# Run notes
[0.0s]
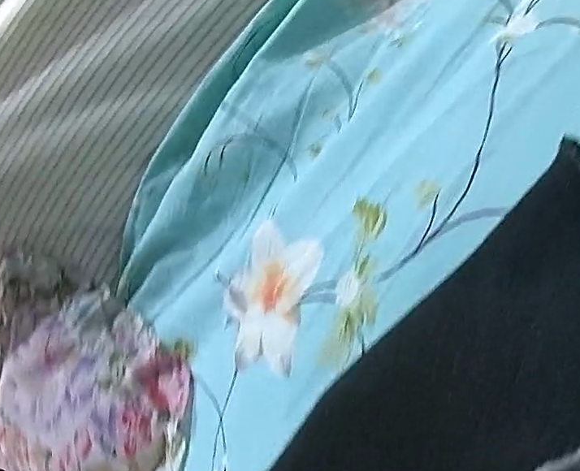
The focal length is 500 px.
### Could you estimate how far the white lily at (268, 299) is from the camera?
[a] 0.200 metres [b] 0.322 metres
b

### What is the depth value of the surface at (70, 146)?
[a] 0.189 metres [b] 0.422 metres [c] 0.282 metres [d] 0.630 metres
b

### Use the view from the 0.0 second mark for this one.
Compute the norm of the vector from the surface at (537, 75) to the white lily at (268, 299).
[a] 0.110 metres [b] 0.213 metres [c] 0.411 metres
b

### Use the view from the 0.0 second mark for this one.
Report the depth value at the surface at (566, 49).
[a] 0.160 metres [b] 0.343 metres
a

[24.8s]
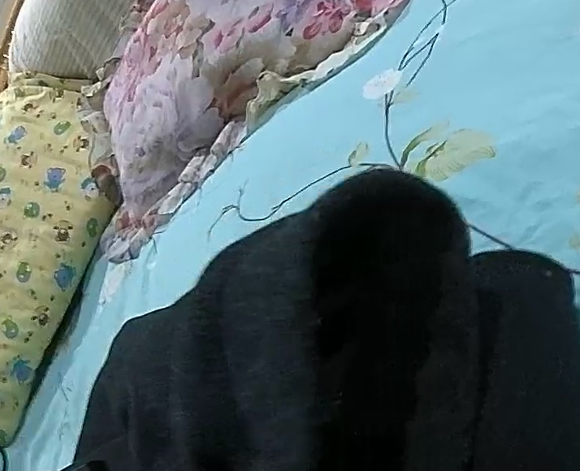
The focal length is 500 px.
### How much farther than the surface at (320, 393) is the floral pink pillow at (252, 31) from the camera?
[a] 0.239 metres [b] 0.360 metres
b

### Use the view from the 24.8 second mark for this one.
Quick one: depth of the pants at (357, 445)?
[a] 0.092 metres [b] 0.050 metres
a

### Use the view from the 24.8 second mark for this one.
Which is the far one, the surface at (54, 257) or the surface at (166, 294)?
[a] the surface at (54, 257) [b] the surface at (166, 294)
a

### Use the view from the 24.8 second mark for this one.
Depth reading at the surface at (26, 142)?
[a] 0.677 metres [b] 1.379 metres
a

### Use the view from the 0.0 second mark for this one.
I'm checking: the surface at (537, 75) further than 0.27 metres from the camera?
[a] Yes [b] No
b

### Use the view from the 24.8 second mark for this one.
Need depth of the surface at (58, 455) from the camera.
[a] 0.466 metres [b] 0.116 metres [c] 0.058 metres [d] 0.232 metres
a

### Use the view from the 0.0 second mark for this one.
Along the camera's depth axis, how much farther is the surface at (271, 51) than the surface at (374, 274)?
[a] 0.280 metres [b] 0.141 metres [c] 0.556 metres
b

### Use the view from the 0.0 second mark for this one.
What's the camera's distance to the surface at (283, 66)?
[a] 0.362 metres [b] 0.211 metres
a

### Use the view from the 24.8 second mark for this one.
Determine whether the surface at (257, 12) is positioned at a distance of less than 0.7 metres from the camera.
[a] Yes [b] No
a

